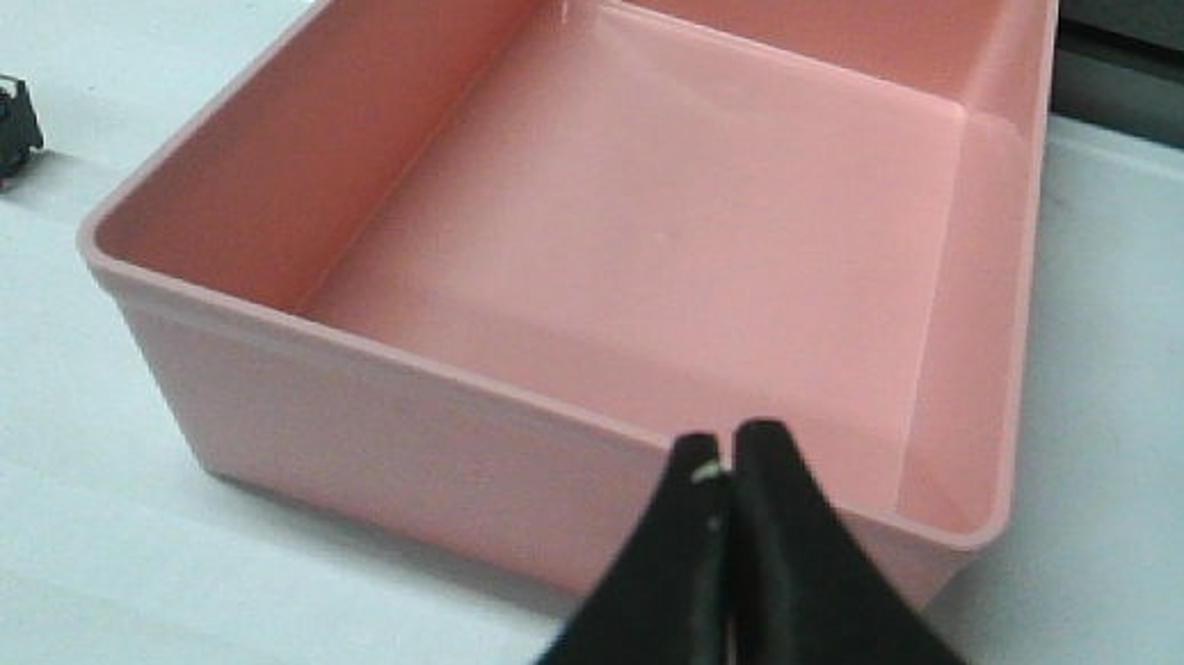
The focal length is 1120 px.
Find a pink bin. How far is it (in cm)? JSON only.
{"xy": [652, 147], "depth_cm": 48.7}
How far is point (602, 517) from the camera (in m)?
0.297
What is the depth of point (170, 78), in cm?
47.1
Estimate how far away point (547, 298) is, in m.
0.415
